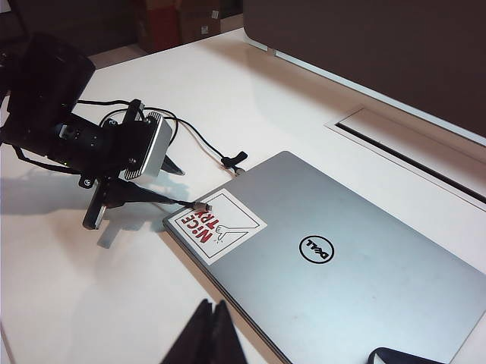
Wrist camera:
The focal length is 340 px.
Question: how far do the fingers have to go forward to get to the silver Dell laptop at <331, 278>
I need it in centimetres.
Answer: 20.5 centimetres

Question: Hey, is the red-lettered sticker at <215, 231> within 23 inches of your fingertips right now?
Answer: Yes

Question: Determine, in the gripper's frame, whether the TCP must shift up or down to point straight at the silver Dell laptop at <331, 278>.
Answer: Down

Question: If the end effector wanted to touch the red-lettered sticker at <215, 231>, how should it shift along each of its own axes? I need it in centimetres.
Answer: Left: 3.6 centimetres, down: 19.3 centimetres, forward: 26.5 centimetres

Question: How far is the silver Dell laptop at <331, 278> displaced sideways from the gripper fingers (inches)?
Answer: Right: 3.8 inches

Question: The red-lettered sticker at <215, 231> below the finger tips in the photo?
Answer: No

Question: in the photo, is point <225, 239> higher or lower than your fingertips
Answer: Higher

